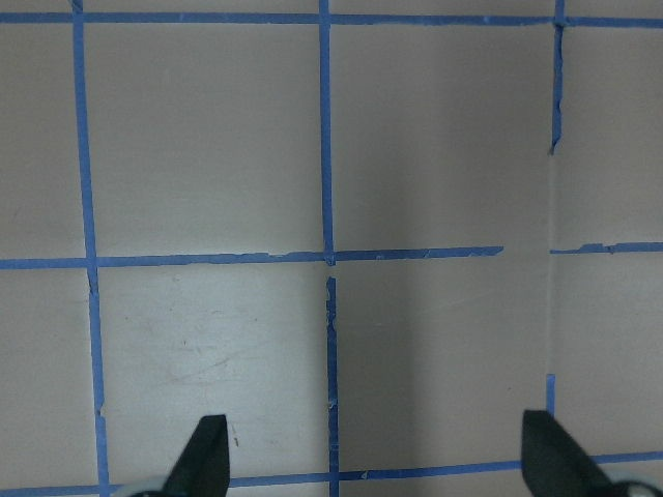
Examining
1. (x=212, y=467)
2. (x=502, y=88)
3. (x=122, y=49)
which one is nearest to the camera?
(x=212, y=467)

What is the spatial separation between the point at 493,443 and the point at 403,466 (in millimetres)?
103

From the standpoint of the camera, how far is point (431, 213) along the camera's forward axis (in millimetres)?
507

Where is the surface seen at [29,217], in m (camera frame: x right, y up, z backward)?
(-0.304, 0.032, -0.478)

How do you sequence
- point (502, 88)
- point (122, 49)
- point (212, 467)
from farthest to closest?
point (502, 88), point (122, 49), point (212, 467)

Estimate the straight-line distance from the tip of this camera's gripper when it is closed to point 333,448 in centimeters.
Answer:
39.2

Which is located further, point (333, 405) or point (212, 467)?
point (333, 405)

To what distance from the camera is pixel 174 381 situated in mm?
501

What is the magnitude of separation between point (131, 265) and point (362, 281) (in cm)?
23.7

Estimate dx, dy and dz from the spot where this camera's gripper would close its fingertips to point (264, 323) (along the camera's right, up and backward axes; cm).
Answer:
(-8.5, -1.9, -34.3)

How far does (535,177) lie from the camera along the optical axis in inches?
20.17

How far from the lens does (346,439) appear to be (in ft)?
1.703

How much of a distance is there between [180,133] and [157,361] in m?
0.236

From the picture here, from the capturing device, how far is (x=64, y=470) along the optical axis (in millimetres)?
499

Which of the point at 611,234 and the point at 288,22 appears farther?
the point at 611,234

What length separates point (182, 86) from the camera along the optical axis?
18.86 inches

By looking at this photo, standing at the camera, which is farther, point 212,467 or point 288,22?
point 288,22

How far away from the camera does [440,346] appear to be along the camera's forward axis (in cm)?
51.9

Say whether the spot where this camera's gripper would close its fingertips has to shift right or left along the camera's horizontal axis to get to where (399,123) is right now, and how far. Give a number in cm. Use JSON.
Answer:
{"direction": "right", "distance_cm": 5.5}

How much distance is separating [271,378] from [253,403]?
0.108ft

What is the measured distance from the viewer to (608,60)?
509 mm

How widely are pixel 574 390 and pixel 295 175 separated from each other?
388mm

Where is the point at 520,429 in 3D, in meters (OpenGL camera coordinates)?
(0.207, -0.199, -0.533)

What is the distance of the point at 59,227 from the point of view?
0.481 meters

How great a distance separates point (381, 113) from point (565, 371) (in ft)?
1.135

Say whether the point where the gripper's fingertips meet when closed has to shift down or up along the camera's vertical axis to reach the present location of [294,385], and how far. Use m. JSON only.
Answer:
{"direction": "down", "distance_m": 0.086}

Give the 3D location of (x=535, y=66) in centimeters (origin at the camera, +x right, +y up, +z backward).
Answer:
(21.0, 19.3, -50.3)
